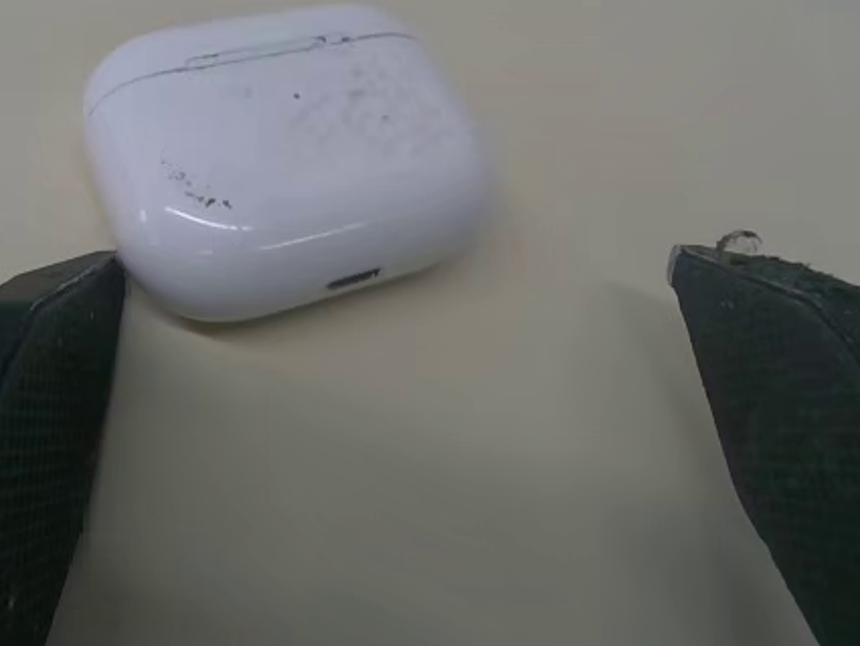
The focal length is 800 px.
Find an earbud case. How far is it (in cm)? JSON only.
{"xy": [286, 158], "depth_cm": 9.8}
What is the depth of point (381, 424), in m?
0.100
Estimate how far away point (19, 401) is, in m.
0.067
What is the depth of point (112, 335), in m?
0.097
